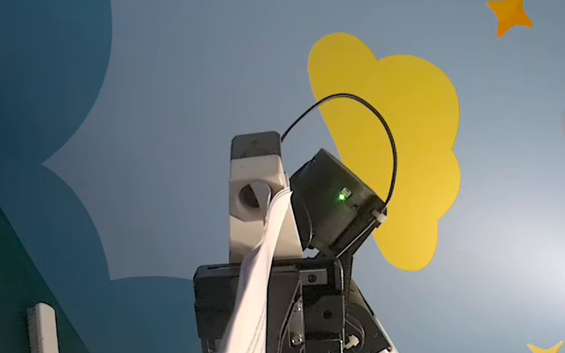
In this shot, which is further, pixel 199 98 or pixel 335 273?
pixel 199 98

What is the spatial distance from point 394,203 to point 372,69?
186 mm

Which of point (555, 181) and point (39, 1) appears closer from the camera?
point (39, 1)

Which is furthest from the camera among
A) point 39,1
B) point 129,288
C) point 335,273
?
point 129,288

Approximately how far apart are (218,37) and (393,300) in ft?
1.53

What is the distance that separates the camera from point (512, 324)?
814 millimetres

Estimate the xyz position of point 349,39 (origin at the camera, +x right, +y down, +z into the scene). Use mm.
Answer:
(84, -171, 745)

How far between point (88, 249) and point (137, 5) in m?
0.36

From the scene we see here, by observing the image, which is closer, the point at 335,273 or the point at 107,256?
the point at 335,273

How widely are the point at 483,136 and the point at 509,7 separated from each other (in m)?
0.16

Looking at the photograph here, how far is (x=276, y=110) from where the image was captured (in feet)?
2.46

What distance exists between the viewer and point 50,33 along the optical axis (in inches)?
28.08

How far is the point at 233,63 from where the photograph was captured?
73.9 cm

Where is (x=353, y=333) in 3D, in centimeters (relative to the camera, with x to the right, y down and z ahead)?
(5.7, 12.5, 40.9)

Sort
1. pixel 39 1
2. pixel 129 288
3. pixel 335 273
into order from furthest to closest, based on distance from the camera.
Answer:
pixel 129 288 > pixel 39 1 > pixel 335 273

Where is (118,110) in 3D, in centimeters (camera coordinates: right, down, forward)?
(-25.6, -9.2, 73.5)

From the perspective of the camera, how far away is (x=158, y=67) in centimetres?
73.2

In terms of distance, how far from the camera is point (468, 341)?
81.4 centimetres

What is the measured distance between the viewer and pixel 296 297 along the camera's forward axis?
0.32 meters

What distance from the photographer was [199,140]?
2.457 ft

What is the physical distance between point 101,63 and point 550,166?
0.67m

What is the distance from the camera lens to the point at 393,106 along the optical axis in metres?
0.76

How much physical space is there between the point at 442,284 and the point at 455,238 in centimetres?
7.0
